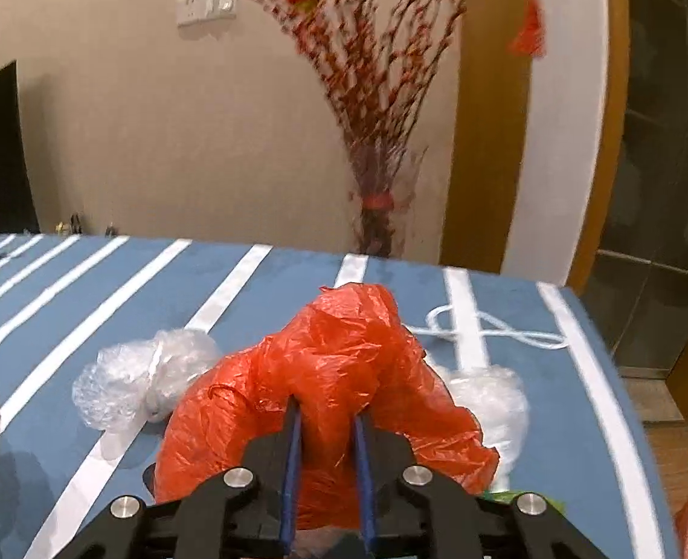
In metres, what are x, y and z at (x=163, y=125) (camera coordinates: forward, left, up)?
(0.853, 0.473, 0.422)

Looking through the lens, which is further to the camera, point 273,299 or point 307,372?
point 273,299

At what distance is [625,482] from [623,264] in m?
1.234

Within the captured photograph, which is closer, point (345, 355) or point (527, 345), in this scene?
point (345, 355)

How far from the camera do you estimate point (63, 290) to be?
15.81 inches

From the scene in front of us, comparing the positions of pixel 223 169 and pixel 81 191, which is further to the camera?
pixel 81 191

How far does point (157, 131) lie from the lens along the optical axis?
86.2 centimetres

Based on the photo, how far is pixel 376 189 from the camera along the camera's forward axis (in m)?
0.540

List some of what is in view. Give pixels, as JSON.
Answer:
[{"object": "clear plastic wad", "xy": [144, 379]}]

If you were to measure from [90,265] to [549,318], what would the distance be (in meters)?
0.626

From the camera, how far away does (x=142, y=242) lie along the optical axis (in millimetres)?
535

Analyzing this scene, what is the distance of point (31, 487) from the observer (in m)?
0.164

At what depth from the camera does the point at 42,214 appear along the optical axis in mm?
1056

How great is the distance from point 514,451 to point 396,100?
460mm

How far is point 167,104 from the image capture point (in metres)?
0.825

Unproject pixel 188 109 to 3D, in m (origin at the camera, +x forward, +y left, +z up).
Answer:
(0.827, 0.390, 0.443)

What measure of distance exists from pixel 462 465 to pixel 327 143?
81.6 cm

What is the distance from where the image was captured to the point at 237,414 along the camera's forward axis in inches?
4.57
